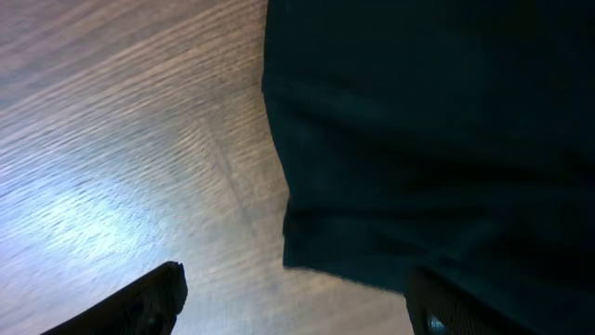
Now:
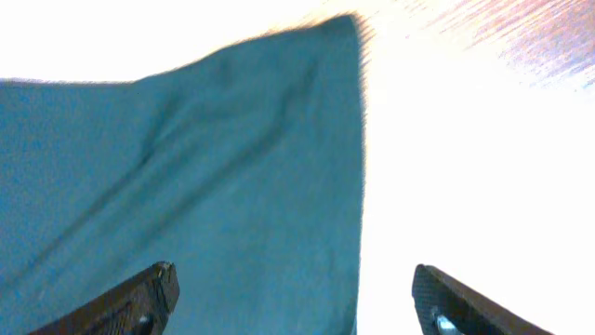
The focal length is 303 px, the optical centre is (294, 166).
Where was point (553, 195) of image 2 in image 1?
out of view
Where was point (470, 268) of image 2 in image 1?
out of view
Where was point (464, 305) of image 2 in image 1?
on the gripper
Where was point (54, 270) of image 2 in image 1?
out of view
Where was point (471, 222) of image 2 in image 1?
out of view
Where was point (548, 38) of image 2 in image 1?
out of view
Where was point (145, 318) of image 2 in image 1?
on the gripper
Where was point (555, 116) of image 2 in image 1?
out of view
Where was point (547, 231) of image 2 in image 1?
out of view
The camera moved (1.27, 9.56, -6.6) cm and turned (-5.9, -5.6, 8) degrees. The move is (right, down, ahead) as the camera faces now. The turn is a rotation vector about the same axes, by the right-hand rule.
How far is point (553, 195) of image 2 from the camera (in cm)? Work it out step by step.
Same point in image 1: out of view, so can't triangulate
Estimated depth ≈ 21.5 cm
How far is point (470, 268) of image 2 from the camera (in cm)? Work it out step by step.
Same point in image 1: out of view, so can't triangulate
Estimated depth ≈ 23.2 cm
